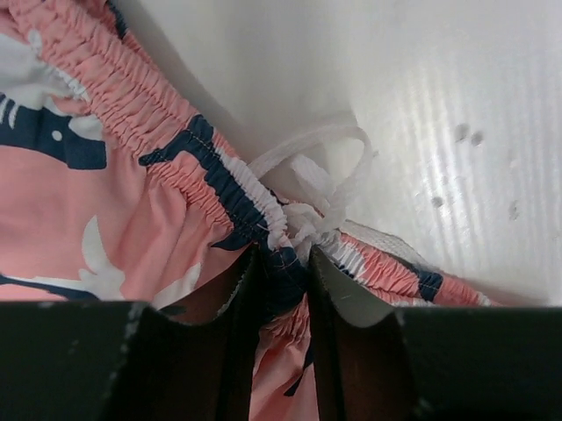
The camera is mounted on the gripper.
Determine whether the spot at pixel x=468, y=59 is located at a distance greater than 32 centimetres from the camera.
[a] No
[b] Yes
[a] No
Tell me the distance from the viewpoint to the spot at pixel x=234, y=73.
[a] 23.7 centimetres
[b] 15.4 centimetres
[b] 15.4 centimetres
which is nearer, the spot at pixel x=226, y=214 or the spot at pixel x=437, y=218
[a] the spot at pixel x=437, y=218
[b] the spot at pixel x=226, y=214
[b] the spot at pixel x=226, y=214
Checking: how far is the spot at pixel x=437, y=218 from the spot at pixel x=160, y=39?
[a] 15.7 centimetres
[b] 4.0 centimetres
[c] 30.9 centimetres
[d] 8.0 centimetres
[a] 15.7 centimetres
the spot at pixel x=514, y=122 further than 27 centimetres from cam
[a] Yes
[b] No
[b] No
Estimate the distance between the camera and the spot at pixel x=452, y=153.
[a] 7.5 centimetres
[b] 33.0 centimetres
[c] 15.8 centimetres
[c] 15.8 centimetres
